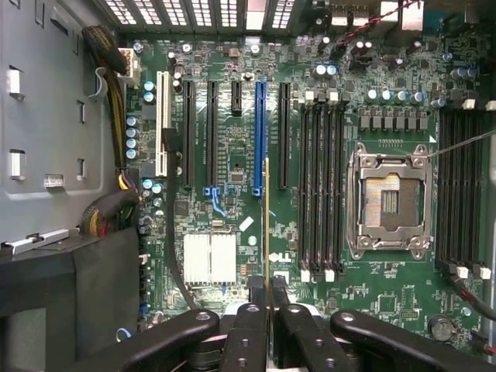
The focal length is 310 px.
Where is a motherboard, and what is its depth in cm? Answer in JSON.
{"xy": [318, 184], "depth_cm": 26.4}
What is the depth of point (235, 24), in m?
0.245
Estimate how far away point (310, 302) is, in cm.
26.9
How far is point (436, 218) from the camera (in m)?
0.270
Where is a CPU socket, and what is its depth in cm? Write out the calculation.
Location: (390, 186)
Edges: (389, 155), (389, 249)
Size in the image = 249 - 155 = 94 px
Real size: about 8.2 cm
Distance from the camera = focal length * real size / size in the image = 310 * 8.2 / 94 = 27.0 cm
